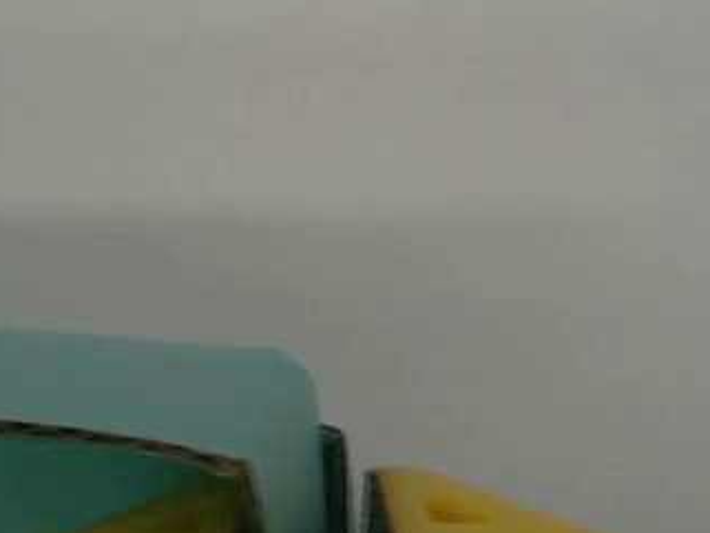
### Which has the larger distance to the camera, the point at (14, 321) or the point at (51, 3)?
the point at (51, 3)

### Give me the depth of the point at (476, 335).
21.5 cm

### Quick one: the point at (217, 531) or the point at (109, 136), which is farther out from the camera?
the point at (109, 136)

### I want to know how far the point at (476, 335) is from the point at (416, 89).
7.5 cm

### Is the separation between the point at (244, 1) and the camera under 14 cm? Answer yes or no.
no

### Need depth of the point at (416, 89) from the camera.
24.7 cm

